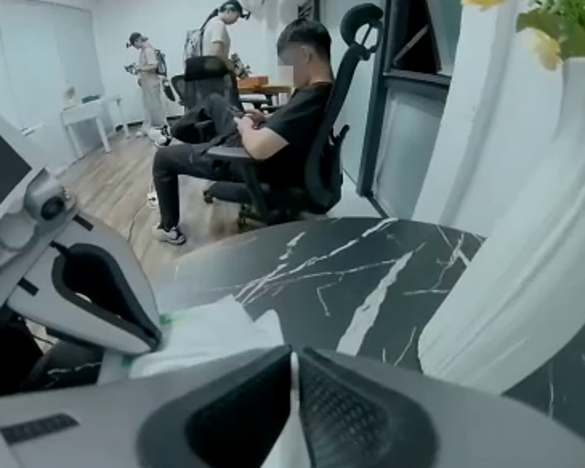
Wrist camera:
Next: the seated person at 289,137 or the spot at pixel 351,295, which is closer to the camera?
the spot at pixel 351,295
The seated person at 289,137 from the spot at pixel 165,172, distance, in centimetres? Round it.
82 centimetres
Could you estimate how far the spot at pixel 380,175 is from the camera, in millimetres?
1583 millimetres
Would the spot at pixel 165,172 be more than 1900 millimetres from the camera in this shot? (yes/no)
no
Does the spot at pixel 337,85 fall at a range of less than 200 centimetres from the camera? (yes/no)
yes
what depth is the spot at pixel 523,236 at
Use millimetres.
100 millimetres
